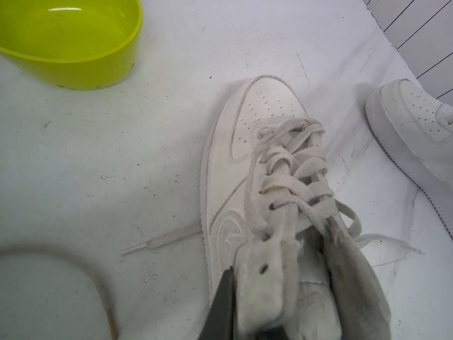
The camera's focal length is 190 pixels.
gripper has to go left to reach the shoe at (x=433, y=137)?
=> No
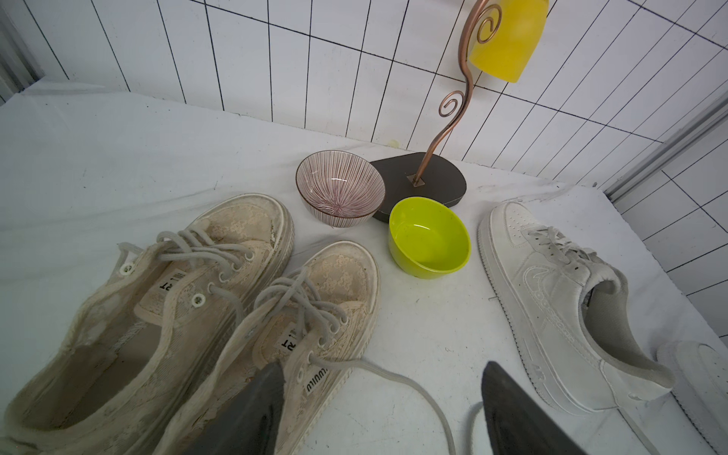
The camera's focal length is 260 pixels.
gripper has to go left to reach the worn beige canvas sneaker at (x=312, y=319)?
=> Yes
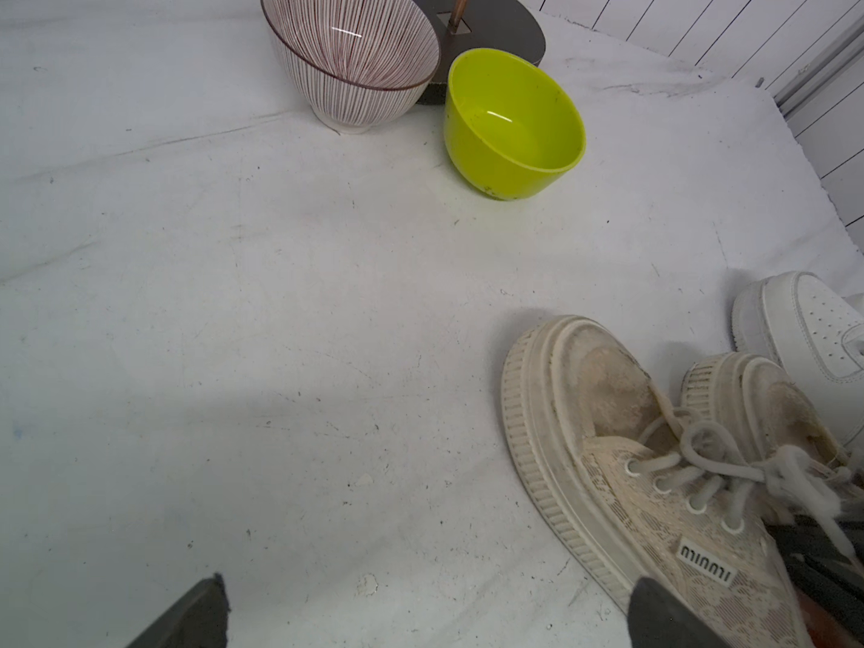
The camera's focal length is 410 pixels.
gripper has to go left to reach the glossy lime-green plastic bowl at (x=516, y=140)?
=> No
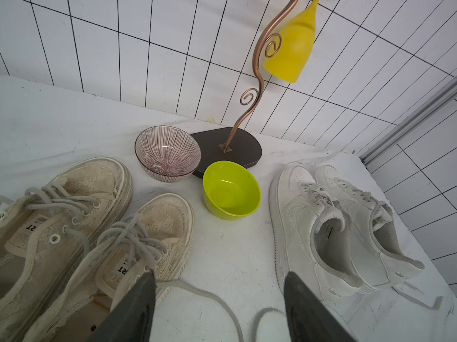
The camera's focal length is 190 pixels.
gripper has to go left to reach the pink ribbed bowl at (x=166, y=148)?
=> Yes
